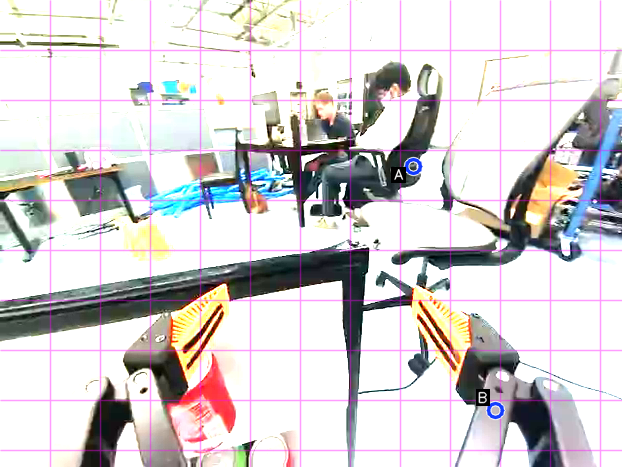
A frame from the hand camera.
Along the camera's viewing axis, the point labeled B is 0.1 m out.
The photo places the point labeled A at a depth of 1.7 m.
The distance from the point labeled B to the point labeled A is 1.9 m.
